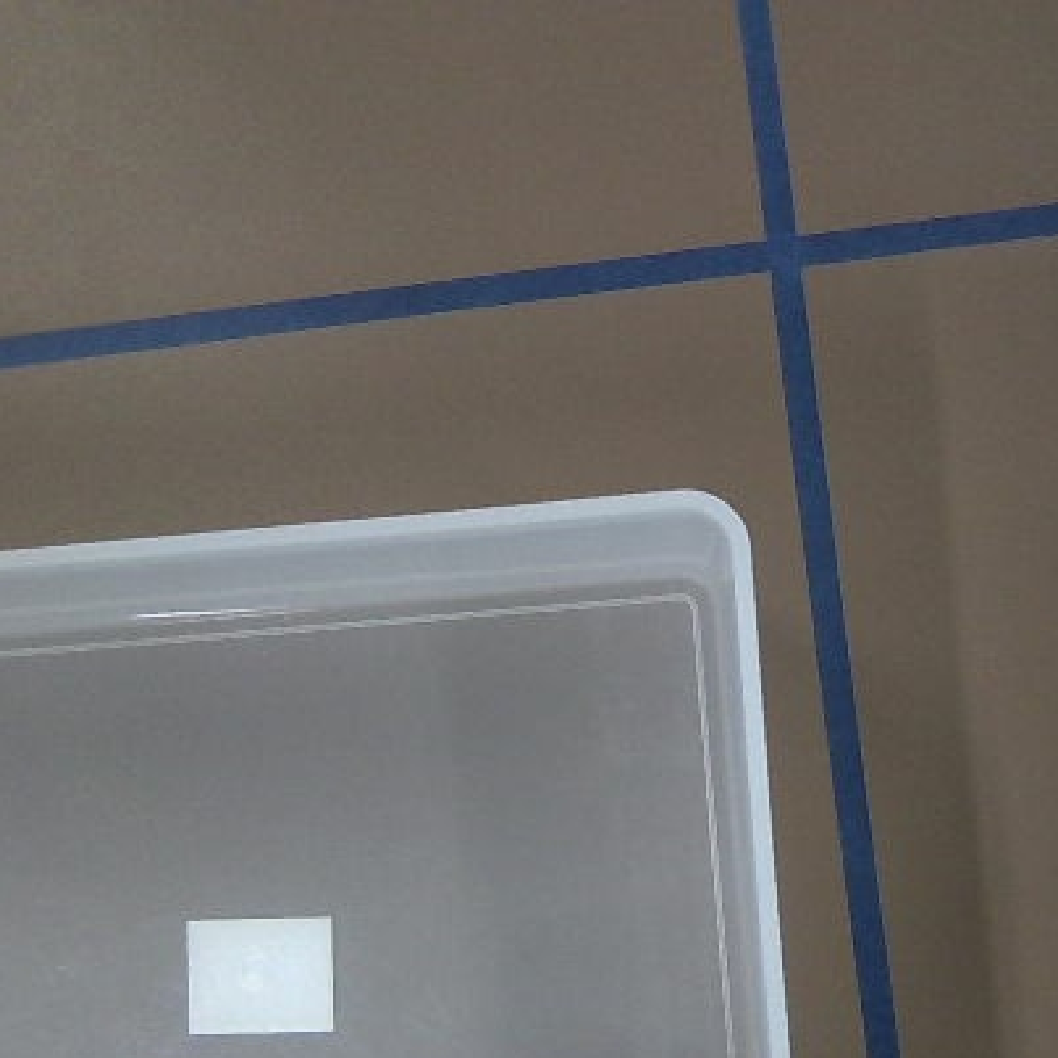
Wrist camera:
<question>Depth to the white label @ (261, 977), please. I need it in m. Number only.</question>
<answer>0.374</answer>
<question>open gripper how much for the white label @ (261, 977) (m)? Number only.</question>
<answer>0.045</answer>
